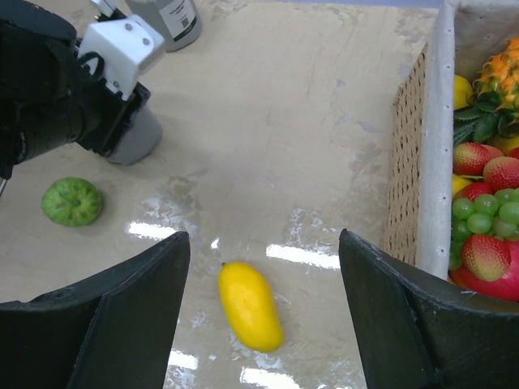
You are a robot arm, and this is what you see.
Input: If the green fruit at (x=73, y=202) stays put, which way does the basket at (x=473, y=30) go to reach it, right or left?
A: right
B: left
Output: B
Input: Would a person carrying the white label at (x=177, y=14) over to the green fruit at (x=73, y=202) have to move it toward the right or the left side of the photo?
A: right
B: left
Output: B
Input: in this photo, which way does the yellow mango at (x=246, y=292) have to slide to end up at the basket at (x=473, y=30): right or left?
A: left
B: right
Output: B
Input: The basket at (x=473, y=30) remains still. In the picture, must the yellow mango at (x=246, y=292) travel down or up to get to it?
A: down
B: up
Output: B
